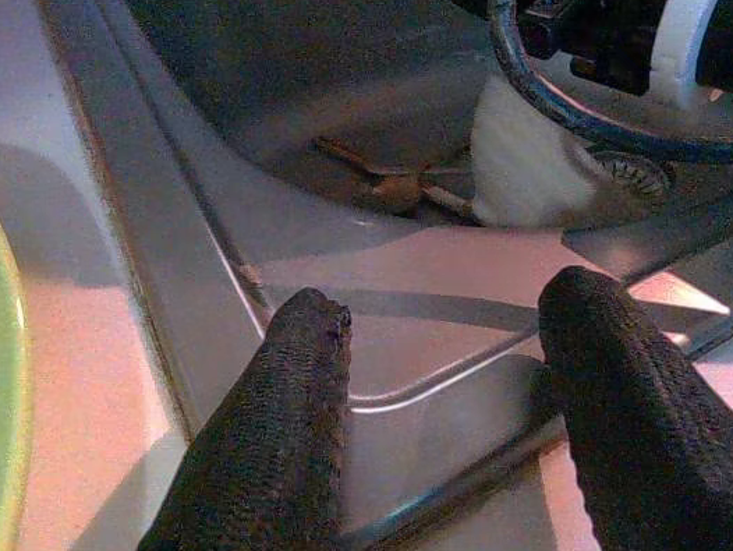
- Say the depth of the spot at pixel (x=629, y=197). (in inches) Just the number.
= 7.6
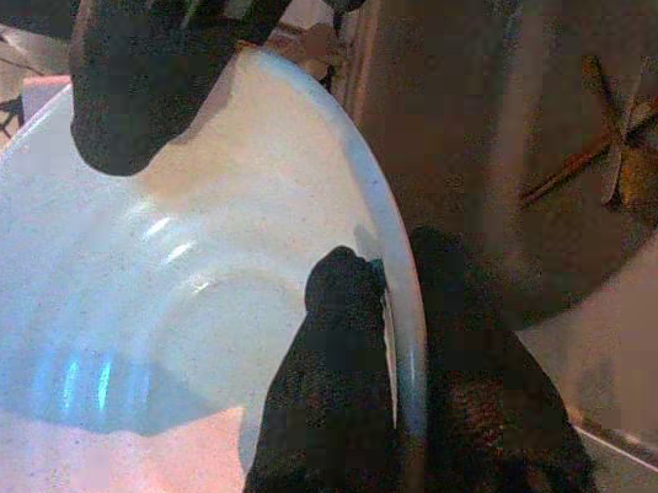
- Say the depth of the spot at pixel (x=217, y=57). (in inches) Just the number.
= 4.4
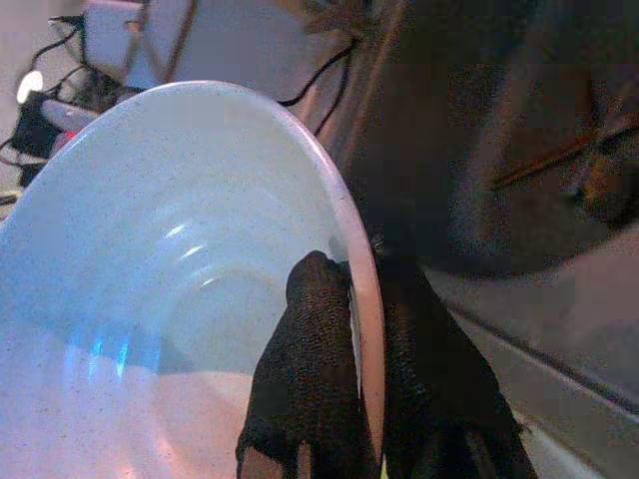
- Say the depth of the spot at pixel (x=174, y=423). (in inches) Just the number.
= 5.7
